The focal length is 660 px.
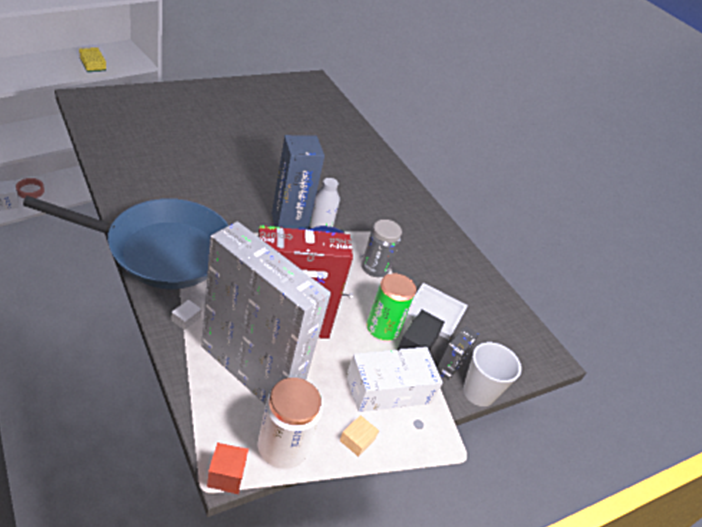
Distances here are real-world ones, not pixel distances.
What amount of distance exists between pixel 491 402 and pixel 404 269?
353 mm

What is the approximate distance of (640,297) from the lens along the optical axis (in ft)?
8.618

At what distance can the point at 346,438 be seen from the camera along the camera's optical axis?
3.481 ft

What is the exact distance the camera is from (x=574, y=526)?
696mm

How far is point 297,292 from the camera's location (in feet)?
3.047

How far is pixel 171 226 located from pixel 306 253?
41.7cm

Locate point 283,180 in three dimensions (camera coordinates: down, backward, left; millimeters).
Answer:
(-169, -1336, 138)

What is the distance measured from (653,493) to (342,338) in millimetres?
613

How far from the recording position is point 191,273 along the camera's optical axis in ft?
4.163

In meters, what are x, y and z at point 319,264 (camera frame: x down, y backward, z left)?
(0.003, -1.091, 0.053)

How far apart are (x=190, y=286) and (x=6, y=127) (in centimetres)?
135.7

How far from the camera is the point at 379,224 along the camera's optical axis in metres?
1.321

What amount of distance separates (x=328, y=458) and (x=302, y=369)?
14.9cm

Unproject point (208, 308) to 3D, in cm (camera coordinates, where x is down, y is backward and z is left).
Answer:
(7.3, -107.4, 23.4)

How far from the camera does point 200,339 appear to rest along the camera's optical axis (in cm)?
116.4

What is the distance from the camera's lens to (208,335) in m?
1.115

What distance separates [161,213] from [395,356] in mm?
576

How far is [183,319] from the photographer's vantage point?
1.158 meters
